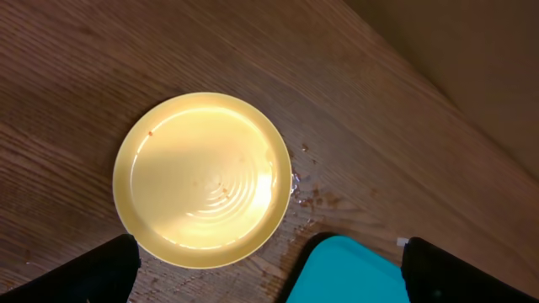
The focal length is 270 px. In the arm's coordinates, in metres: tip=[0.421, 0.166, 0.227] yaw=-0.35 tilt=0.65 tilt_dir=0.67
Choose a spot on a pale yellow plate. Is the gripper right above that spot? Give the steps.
Pale yellow plate: at (202, 176)
Where the gripper would land: (194, 198)
Offset right in the image ≈ 0.007 m
Offset up in the image ≈ 0.025 m
Image right, in the arm's axes = (cos(yaw), sin(yaw)) = (cos(-0.35), sin(-0.35)) = (0.939, -0.343)
Image up, in the arm's axes = (-sin(yaw), cos(yaw)) = (0.343, 0.939)
Move = offset right × image right + offset up × image up = 0.007 × (0.939, -0.343) + 0.025 × (0.343, 0.939) = (0.015, 0.021) m
Target = tip + move = (0.421, 0.166) + (0.015, 0.021) = (0.436, 0.187) m
Length of the move = √(0.015² + 0.021²) = 0.026 m
Lined up (within 0.02 m)? 0.026 ≥ 0.02, so no
